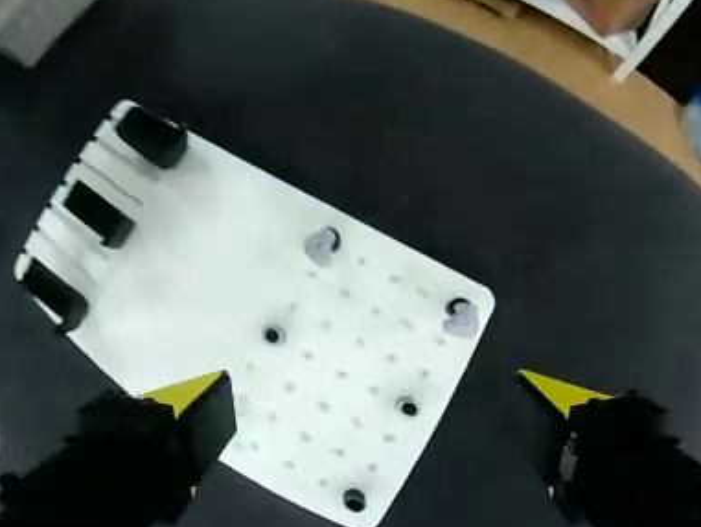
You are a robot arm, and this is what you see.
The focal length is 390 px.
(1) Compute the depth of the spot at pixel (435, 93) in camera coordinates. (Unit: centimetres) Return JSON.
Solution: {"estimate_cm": 25.1}
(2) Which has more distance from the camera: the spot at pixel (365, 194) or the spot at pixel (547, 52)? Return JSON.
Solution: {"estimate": "spot at pixel (547, 52)"}
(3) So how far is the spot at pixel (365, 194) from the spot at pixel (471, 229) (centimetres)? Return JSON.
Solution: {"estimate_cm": 6.8}
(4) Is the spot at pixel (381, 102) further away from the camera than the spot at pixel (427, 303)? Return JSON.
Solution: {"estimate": true}
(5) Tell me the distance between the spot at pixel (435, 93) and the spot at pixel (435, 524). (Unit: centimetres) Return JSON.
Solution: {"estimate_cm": 27.9}
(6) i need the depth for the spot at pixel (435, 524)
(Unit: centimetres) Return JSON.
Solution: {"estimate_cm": 18.4}
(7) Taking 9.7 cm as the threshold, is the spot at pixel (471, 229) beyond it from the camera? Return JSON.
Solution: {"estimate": true}
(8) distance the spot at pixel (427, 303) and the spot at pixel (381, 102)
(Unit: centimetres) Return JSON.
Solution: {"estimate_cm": 13.9}
